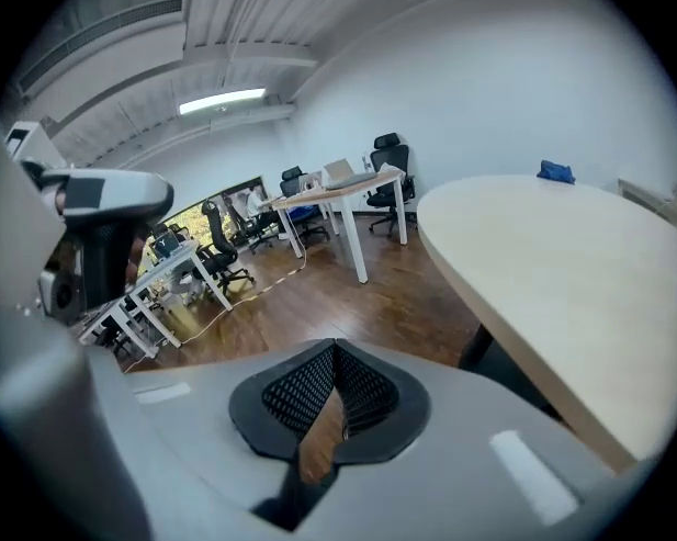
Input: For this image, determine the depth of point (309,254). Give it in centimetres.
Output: I'd estimate 177.4 cm.
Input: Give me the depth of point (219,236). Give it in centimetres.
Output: I'd say 138.8 cm.
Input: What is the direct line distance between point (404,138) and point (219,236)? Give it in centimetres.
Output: Just about 206.4 cm.
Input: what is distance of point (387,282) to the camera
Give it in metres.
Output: The depth is 1.048 m.
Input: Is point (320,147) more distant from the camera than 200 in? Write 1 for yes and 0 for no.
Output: 0
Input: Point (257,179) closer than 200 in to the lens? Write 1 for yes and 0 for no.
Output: 1
